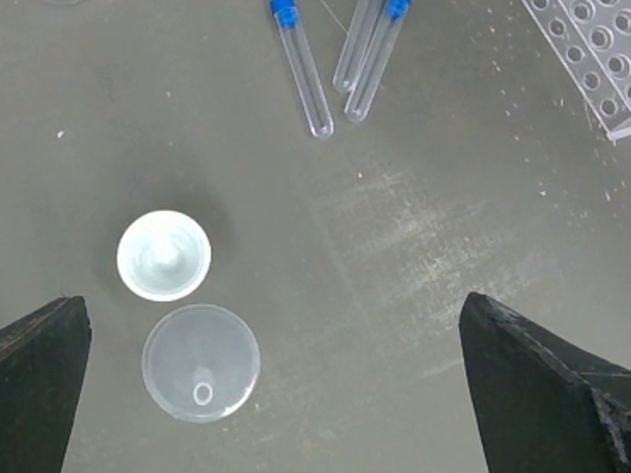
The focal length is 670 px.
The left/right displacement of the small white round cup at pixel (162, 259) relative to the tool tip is 5.6cm left.
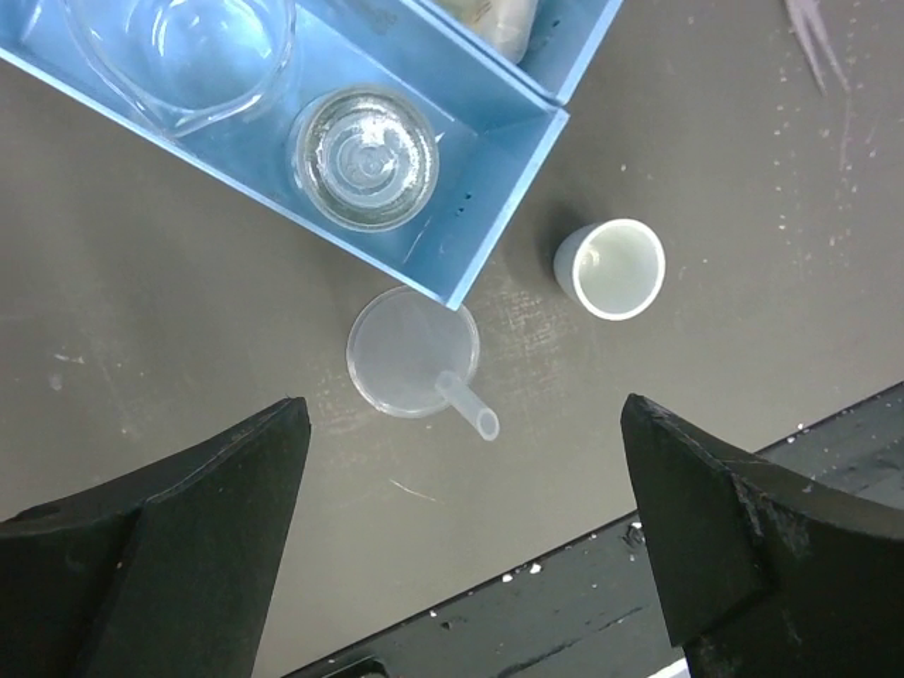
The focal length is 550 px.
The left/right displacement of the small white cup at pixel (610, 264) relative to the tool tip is 7.3cm right.
